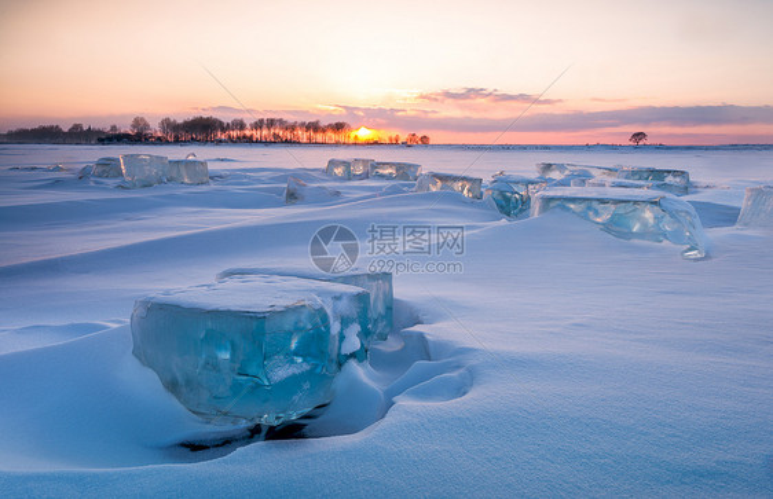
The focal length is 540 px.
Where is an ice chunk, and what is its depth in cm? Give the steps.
Location: (251, 344)
Edges: (135, 352), (361, 338)
Apparent size = √((361 - 135)² + (352 - 338)²) = 226 px
Actual size ≈ 75.0 cm
Depth = focal length × actual size / apparent size = 540 × 75.0 / 226 = 179.2 cm
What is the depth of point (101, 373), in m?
1.875
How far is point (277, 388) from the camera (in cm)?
176.3
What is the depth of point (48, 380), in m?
1.843
